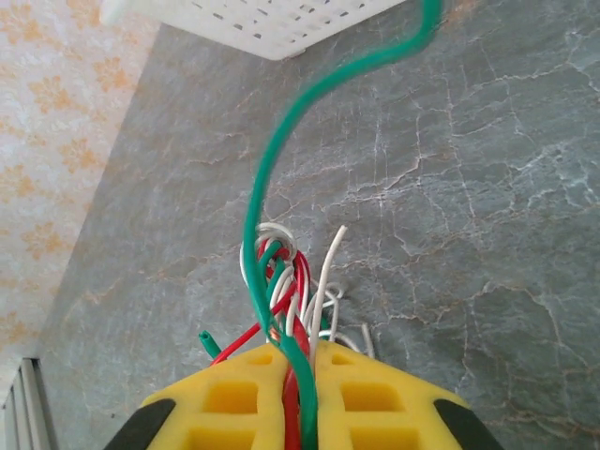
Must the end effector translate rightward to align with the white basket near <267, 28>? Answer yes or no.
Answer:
No.
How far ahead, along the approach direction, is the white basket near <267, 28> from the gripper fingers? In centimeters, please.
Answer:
About 16.7 centimeters.
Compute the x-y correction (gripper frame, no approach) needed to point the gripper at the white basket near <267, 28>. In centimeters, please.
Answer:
2.1 centimeters left; 8.1 centimeters up.
